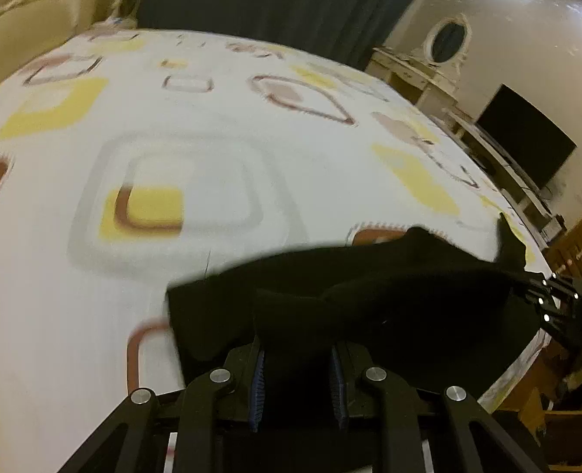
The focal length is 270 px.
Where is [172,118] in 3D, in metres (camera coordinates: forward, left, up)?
(0.358, 0.183, 0.185)

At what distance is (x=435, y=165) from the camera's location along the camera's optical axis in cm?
63.9

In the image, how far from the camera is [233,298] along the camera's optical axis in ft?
0.614

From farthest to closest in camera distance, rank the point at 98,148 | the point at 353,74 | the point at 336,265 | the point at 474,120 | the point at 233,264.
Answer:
the point at 474,120 → the point at 353,74 → the point at 98,148 → the point at 336,265 → the point at 233,264

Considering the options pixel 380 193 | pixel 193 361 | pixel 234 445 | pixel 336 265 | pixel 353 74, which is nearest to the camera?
pixel 234 445

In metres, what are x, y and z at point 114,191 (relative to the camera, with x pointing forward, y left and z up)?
(0.235, 0.185, 0.051)

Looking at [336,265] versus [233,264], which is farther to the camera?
[336,265]

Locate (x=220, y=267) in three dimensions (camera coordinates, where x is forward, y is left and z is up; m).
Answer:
(0.222, 0.060, -0.026)

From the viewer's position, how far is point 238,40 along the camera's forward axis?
3.433 ft

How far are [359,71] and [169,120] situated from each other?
1.515 m

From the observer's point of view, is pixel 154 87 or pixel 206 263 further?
pixel 154 87

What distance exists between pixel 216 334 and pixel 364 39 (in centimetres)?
341.7

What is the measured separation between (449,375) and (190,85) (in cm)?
63.5

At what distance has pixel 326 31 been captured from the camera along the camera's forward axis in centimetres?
228.2

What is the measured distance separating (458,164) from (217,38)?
1160 millimetres

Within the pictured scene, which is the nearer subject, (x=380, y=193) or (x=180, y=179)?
(x=180, y=179)

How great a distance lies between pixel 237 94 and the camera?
49.3cm

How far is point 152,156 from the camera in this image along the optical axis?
11.32 inches

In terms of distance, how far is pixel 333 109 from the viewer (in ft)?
2.022

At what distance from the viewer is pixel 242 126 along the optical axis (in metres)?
0.399

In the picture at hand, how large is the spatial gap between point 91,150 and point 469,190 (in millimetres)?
866

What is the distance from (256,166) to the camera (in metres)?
0.335

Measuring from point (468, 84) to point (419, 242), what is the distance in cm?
266.4
